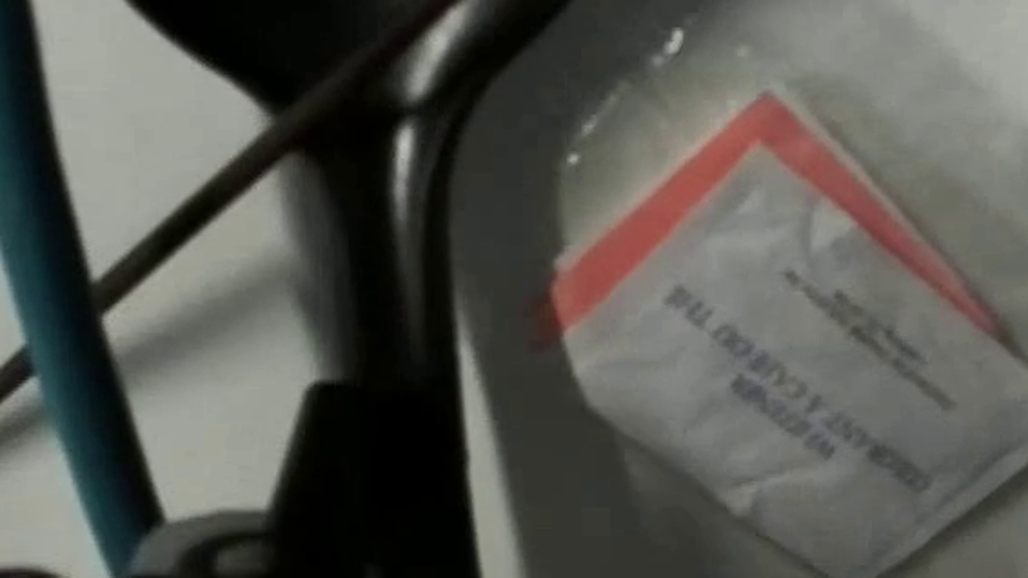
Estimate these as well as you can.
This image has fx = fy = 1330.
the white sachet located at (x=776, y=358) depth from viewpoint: 18.0 centimetres.
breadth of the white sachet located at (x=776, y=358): 4.2 centimetres.
